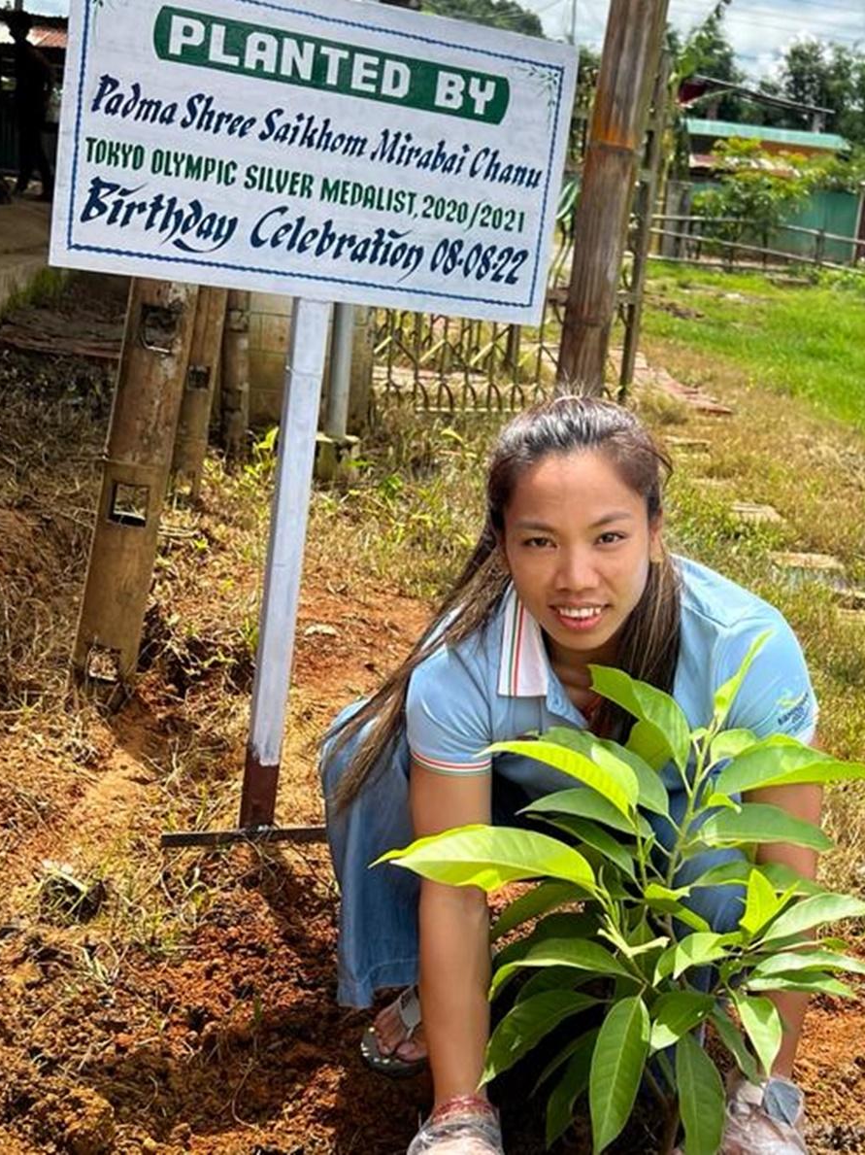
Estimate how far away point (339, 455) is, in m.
5.086
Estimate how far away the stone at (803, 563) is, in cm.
528.9
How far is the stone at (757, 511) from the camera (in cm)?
589.1
